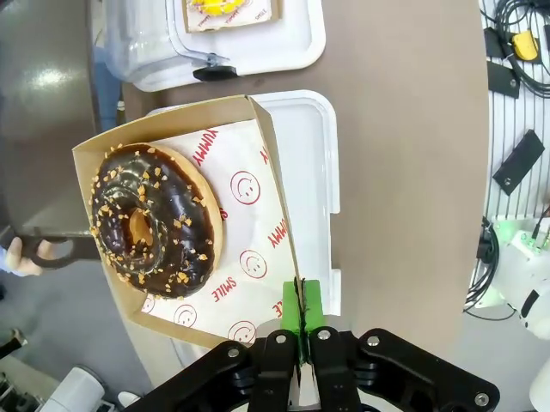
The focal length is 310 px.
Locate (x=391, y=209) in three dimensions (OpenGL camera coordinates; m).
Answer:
(0.184, 0.001, -0.466)

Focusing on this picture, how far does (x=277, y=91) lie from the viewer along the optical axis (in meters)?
0.430

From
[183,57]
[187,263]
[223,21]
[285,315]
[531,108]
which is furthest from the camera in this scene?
[531,108]

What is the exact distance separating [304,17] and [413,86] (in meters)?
0.184

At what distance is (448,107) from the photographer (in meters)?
0.398

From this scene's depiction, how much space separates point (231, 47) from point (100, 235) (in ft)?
1.152

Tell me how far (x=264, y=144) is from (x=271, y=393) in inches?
4.00

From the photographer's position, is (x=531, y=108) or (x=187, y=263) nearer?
(x=187, y=263)

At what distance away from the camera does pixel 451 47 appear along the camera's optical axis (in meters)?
0.364

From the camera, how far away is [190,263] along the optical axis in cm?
15.4

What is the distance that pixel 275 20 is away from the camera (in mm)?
382

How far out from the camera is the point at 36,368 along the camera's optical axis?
8.687 feet

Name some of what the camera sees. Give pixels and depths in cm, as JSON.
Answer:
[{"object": "chocolate nut-sprinkled donut", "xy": [150, 221], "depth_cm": 15.2}]

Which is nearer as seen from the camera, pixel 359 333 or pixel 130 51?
pixel 130 51

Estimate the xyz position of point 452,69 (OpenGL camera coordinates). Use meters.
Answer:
(0.264, 0.208, -0.376)

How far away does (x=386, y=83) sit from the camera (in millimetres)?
403

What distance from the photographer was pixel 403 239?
0.480 metres

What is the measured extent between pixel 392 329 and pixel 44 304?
2.778 m
